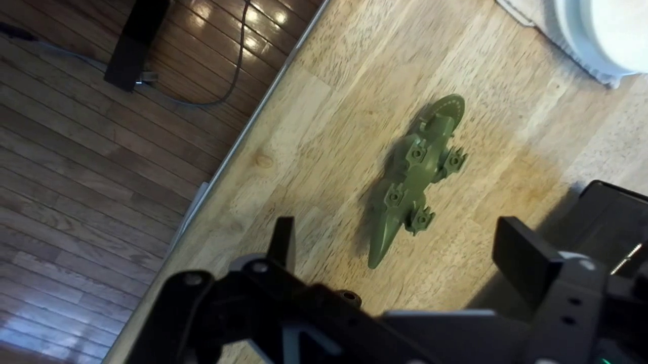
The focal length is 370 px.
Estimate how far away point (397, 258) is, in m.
0.392
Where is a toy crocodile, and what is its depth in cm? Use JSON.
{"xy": [423, 162], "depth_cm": 30.4}
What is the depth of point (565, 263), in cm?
11.8
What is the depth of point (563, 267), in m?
0.116
